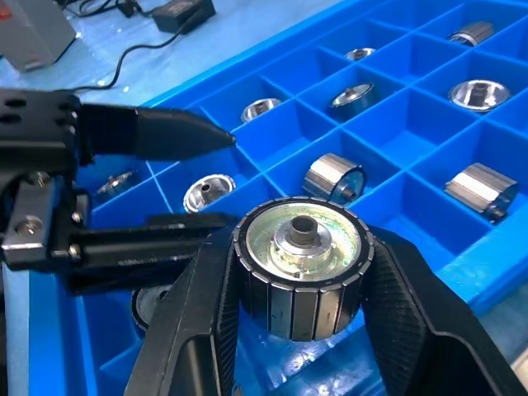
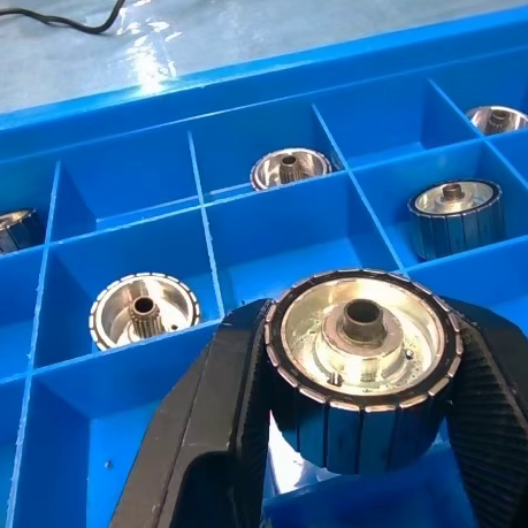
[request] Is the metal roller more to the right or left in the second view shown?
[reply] Right
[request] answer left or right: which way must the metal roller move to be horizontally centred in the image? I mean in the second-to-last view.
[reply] Left
